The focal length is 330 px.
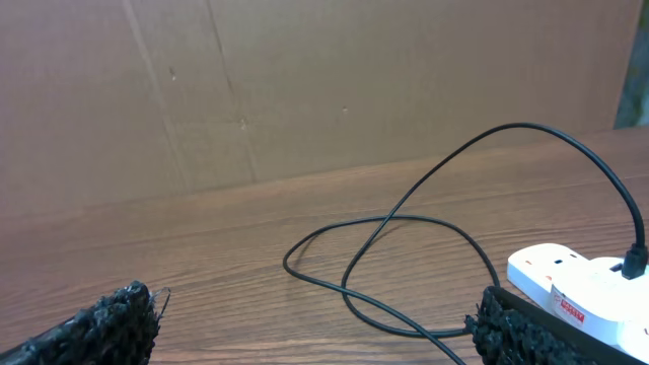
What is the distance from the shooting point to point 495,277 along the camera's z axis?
0.33 m

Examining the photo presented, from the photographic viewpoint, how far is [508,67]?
0.56 metres

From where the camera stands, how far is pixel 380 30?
0.55 metres

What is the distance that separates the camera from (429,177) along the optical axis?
0.55 metres

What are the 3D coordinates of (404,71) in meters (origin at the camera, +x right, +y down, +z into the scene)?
(0.144, -0.190, 0.570)

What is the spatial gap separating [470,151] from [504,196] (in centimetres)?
17.3

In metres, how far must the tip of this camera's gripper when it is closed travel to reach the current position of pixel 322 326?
0.24

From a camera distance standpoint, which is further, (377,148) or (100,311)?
(377,148)

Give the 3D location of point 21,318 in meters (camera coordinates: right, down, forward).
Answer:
(-0.372, 0.171, 0.405)

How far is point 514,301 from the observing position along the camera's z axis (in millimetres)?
81

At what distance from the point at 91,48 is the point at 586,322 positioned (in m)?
0.76

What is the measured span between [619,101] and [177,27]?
78.2 centimetres

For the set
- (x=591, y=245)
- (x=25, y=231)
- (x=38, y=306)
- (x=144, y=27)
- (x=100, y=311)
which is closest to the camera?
(x=100, y=311)

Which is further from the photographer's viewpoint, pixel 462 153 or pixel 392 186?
pixel 462 153

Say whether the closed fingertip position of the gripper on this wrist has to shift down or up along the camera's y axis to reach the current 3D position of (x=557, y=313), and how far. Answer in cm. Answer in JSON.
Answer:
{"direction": "down", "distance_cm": 7.6}

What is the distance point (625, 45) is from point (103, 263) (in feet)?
2.96

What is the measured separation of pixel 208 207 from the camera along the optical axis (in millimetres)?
601

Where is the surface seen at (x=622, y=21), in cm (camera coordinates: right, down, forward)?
(48.5, -25.7, 52.8)

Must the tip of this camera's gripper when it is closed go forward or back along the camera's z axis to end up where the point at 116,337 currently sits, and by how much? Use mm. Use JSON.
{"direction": "back", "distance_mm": 19}

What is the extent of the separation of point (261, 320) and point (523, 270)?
25.9 centimetres

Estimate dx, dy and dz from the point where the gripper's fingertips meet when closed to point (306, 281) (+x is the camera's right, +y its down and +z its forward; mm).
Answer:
(-16, 77, 270)

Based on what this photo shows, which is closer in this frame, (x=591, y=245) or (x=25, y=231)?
(x=591, y=245)

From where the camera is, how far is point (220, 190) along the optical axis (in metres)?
0.67

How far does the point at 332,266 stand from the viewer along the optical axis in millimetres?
393

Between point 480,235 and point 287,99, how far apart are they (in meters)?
0.39

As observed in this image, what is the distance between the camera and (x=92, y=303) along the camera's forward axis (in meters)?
0.41

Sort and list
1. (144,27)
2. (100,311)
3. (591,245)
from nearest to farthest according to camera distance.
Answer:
(100,311) → (591,245) → (144,27)
